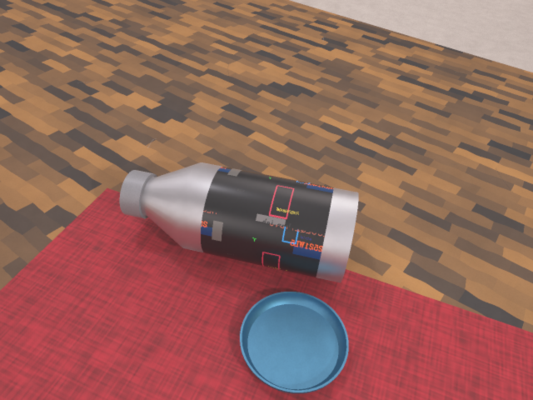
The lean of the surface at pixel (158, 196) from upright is 42°.
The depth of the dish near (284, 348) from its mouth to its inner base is 0.007 m.
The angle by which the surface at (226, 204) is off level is 35°.
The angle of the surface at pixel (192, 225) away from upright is 22°.
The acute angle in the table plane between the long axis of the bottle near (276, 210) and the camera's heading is 80°.
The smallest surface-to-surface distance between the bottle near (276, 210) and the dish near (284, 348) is 0.011 m.
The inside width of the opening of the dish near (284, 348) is 0.057 m.
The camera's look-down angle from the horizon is 43°.
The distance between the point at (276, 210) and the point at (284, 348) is 0.076 m.
